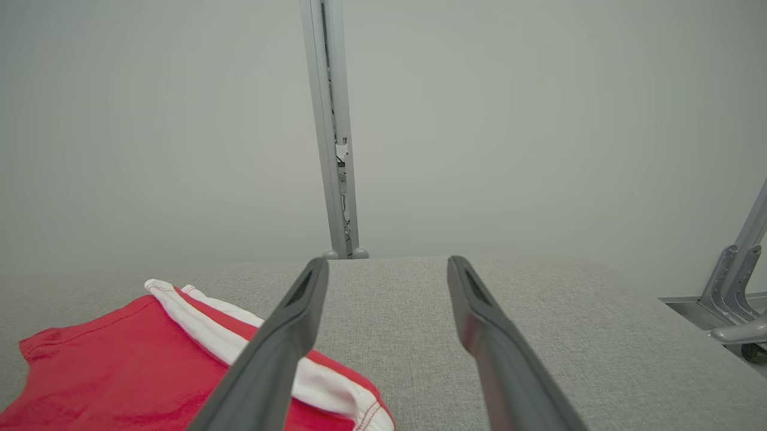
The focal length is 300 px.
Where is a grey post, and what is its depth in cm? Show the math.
Location: (332, 125)
Edges: (316, 130), (350, 127)
Span in pixels = √((350 − 316)² + (130 − 127)²) = 34 px
Real span ≈ 7.1 cm
Distance = focal length × real span ÷ span in pixels = 300 × 7.1 ÷ 34 = 62.6 cm
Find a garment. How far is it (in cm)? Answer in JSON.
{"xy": [132, 366], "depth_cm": 23.0}
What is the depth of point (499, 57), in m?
0.562
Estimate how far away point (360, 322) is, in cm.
28.9
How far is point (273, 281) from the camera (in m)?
0.373
